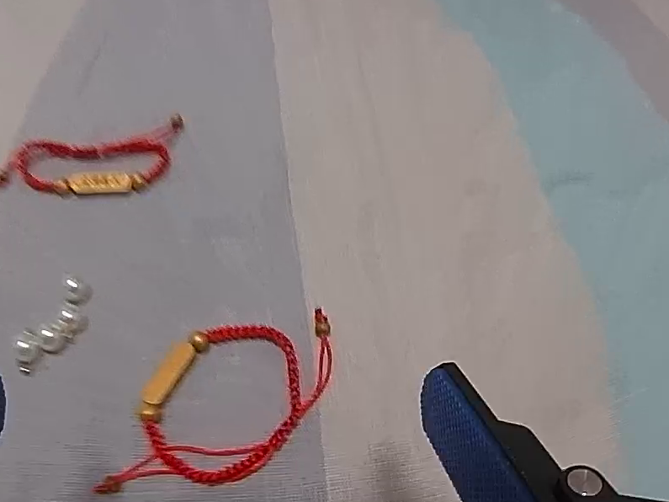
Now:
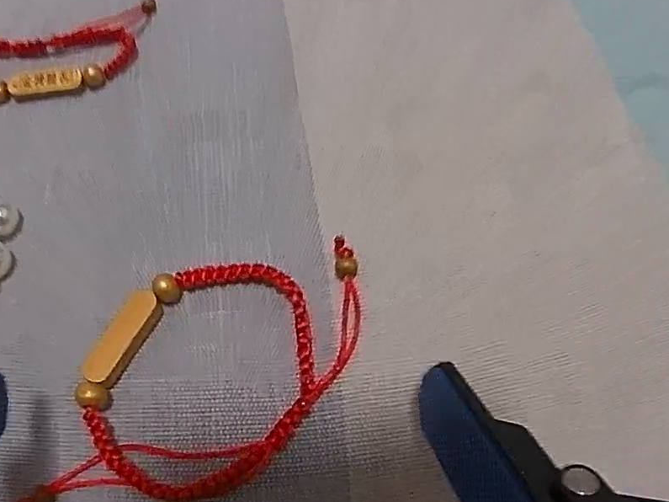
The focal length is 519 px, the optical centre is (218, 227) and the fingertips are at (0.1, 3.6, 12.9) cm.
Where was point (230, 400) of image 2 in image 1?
[243, 416]
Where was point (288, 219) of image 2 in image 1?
[283, 295]
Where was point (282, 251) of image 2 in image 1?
[279, 317]
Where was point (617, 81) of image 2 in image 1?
[543, 181]
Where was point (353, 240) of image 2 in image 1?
[328, 310]
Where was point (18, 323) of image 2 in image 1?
[91, 364]
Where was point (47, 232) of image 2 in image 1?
[110, 299]
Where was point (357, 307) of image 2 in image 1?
[329, 357]
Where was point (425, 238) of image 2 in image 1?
[379, 309]
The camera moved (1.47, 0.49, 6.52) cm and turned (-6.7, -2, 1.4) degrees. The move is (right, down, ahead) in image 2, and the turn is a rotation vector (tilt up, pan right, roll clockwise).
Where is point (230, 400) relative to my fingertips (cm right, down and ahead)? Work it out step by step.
In image 1: (243, 416)
Lens distortion: too large to triangulate
Depth by eye ≈ 12.6 cm
Right of the camera ≈ 0.3 cm
Down from the camera ≈ 4.4 cm
From the fingertips = (right, down, depth) − fingertips = (0.3, 4.4, 12.6) − (0.1, 3.6, 12.9) = (0.2, 0.8, -0.3) cm
Between the fingers? yes
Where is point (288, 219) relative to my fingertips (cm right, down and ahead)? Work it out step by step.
In image 1: (283, 295)
Lens distortion: small
Without the rotation = (283, 295) rotated by (6.7, 2, -1.4) degrees = (302, 232)
Disparity in x = 302 − 288 = 14 px
Pixels from centre = 302 − 218 = 84 px
Depth = (focal length × move right − pixels from centre × move ahead) ÷ disparity = (519 × 1.47 − 84 × 6.52) ÷ 14 = (762.93 − 547.68) ÷ 14 = 215.25 ÷ 14 = 15.4 cm
Right of the camera = (x − centre x) × depth ÷ focal length = (288 − 218) × 15.4 ÷ 519 = 2.1 cm
Down from the camera = (y − centre y) × depth ÷ focal length = (219 − 227) × 15.4 ÷ 519 = -0.2 cm
From the fingertips = (right, down, depth) − fingertips = (2.1, -0.2, 15.4) − (0.1, 3.6, 12.9) = (2.0, -3.8, 2.5) cm
Between the fingers? no
